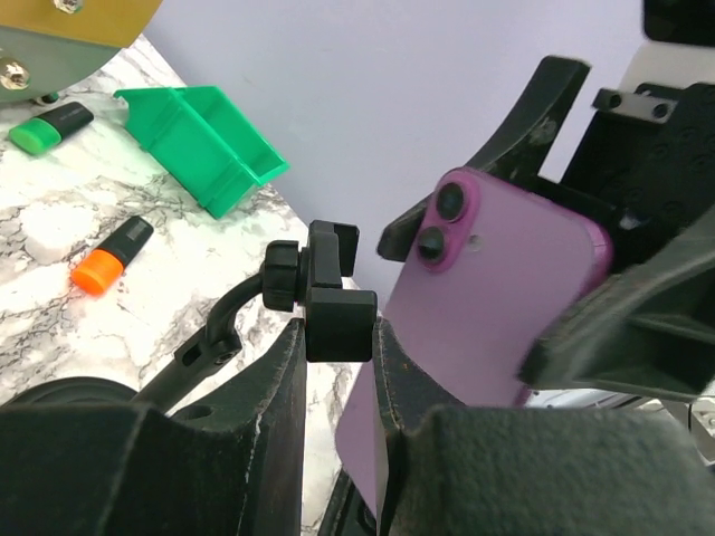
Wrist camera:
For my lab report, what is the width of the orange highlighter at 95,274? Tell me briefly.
The orange highlighter at 95,274: about 3 cm.

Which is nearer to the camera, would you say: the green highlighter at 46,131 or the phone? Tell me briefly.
The closer one is the phone.

